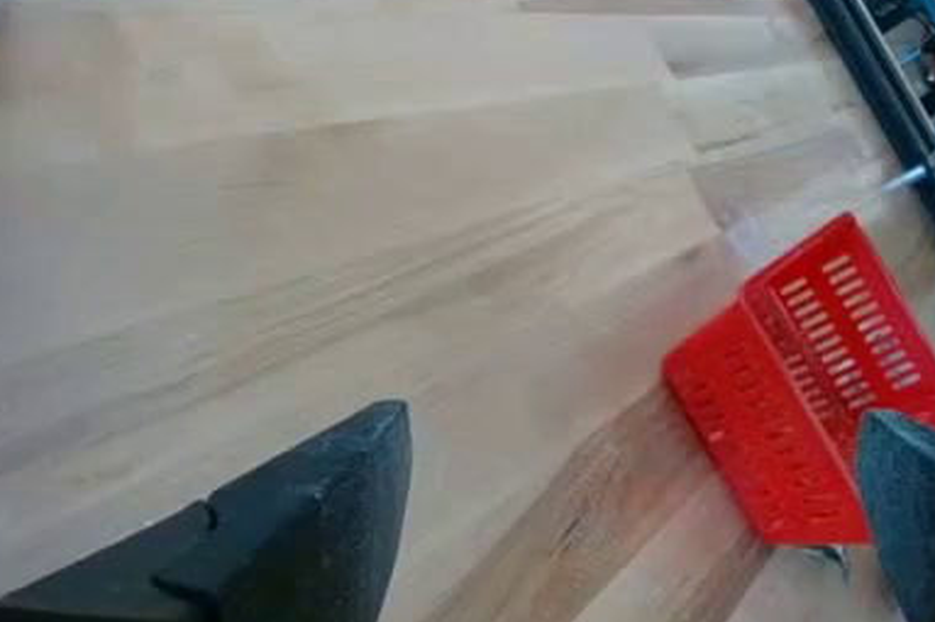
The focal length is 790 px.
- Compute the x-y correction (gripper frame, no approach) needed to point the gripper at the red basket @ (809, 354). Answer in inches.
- Right: 4.4 in, down: 4.3 in
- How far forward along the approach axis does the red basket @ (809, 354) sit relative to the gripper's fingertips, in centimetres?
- About 28.9 cm
